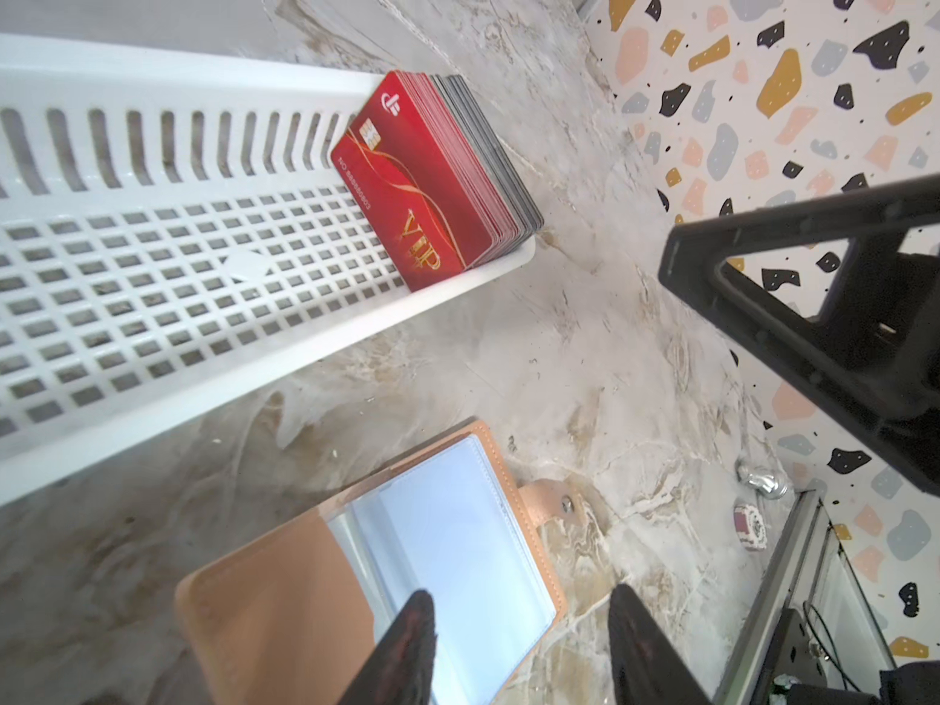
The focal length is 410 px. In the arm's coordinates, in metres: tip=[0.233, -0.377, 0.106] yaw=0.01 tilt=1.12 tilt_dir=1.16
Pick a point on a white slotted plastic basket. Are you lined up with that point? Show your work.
White slotted plastic basket: at (167, 258)
Going straight down, the gripper lands at: (380, 611)
Gap right in the picture ≈ -0.097 m
Gap up in the picture ≈ 0.109 m
Picture right, in the arm's axes = (cos(yaw), sin(yaw)) = (cos(0.01), sin(0.01)) = (1.000, 0.010)
Picture up, in the arm's axes = (-sin(yaw), cos(yaw)) = (-0.010, 1.000)
Move = gap right × picture right + gap up × picture up = -0.097 × (1.000, 0.010) + 0.109 × (-0.010, 1.000) = (-0.098, 0.108) m
Goal = tip + move = (0.233, -0.377) + (-0.098, 0.108) = (0.135, -0.269) m
Length of the move = √((-0.098)² + 0.108²) = 0.146 m
Lined up (within 0.02 m)? 0.146 ≥ 0.02, so no
